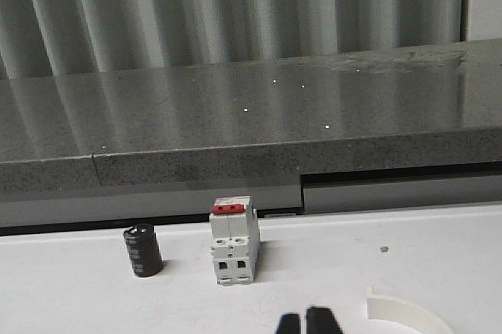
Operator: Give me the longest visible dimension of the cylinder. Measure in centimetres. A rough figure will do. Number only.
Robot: 5
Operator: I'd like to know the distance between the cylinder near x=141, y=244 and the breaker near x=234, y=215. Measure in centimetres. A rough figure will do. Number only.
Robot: 10
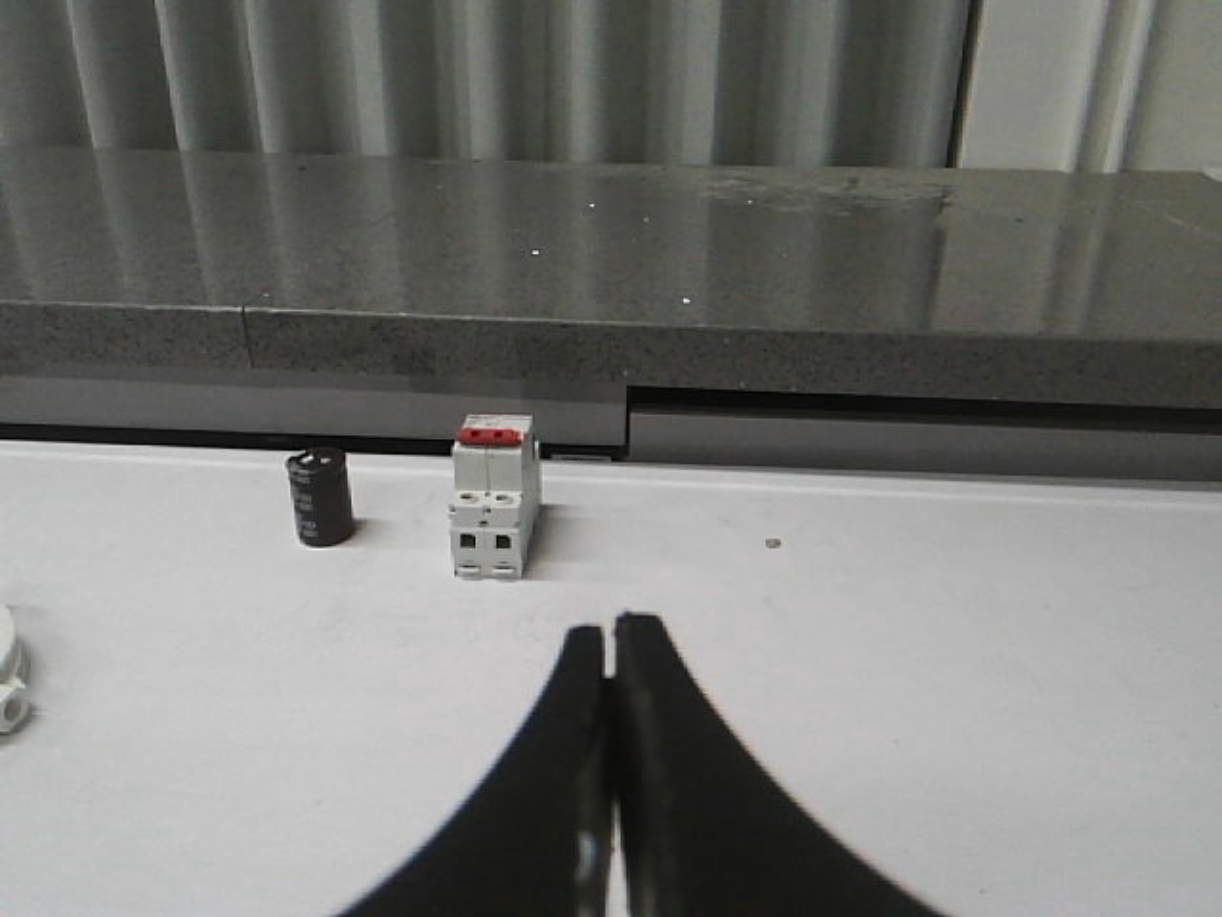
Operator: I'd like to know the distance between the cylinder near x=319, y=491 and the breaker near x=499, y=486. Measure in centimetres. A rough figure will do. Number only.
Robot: 10
